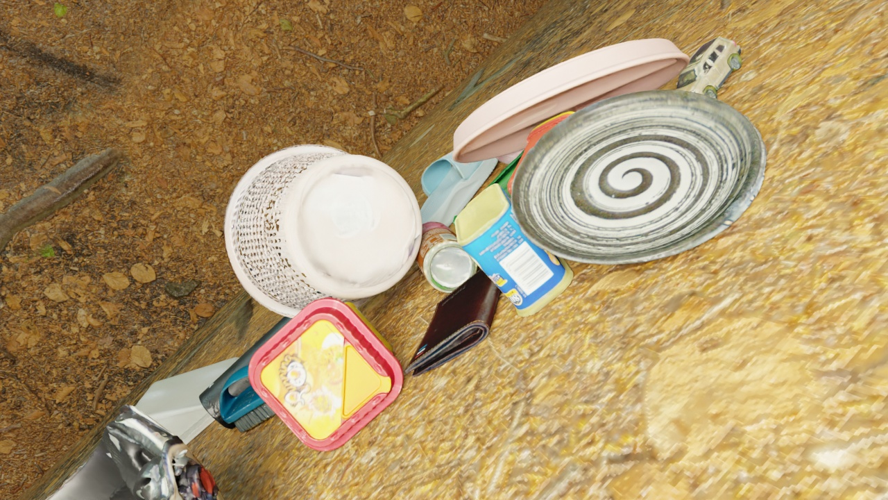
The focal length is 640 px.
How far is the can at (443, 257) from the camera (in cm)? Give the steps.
Opposite edges: (423, 223), (466, 280)
Physical span across the line of sight ≈ 8.2 cm
Span in the image = √((466 − 423)² + (280 − 223)²) = 71 px
Distance from the camera = focal length × physical span ÷ span in the image = 640 × 8.2 ÷ 71 = 73.9 cm
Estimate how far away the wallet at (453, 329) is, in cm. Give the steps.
Opposite edges: (406, 369), (500, 295)
Physical span across the line of sight ≈ 11.2 cm
Span in the image = √((500 − 406)² + (369 − 295)²) = 120 px
Distance from the camera = focal length × physical span ÷ span in the image = 640 × 11.2 ÷ 120 = 59.7 cm
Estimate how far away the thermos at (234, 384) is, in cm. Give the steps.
Opposite edges: (201, 404), (290, 319)
Physical span across the line of sight ≈ 18.1 cm
Span in the image = √((290 − 201)² + (404 − 319)²) = 123 px
Distance from the camera = focal length × physical span ÷ span in the image = 640 × 18.1 ÷ 123 = 94.2 cm
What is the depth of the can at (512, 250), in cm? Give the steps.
Opposite edges: (469, 202), (552, 300)
Physical span across the line of sight ≈ 10.9 cm
Span in the image = √((552 − 469)² + (300 − 202)²) = 128 px
Distance from the camera = focal length × physical span ÷ span in the image = 640 × 10.9 ÷ 128 = 54.5 cm
